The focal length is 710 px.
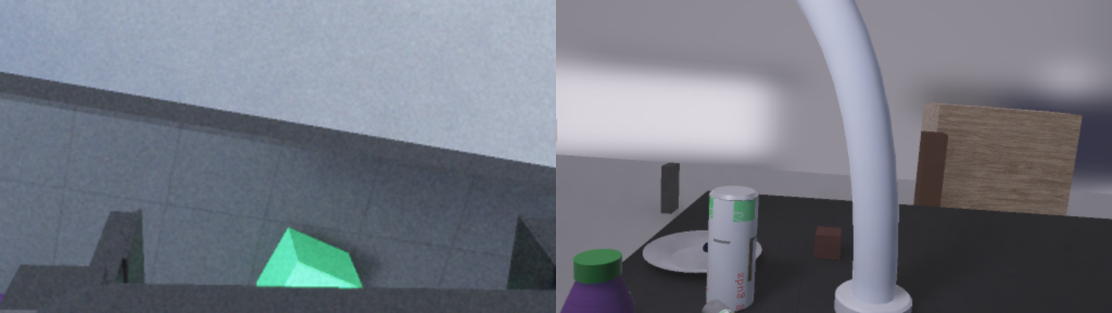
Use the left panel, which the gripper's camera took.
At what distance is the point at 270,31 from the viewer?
99.7 centimetres

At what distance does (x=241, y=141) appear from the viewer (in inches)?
11.40

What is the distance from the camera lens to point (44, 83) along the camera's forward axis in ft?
0.959

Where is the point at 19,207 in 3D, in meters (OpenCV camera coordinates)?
(-0.106, 0.021, 0.289)

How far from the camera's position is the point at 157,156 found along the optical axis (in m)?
0.287

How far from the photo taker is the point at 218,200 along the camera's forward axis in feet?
0.979

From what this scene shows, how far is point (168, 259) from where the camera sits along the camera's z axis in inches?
12.05

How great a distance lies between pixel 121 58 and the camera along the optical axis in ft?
3.234

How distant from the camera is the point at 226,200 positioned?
11.77 inches

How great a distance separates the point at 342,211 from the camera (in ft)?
1.009
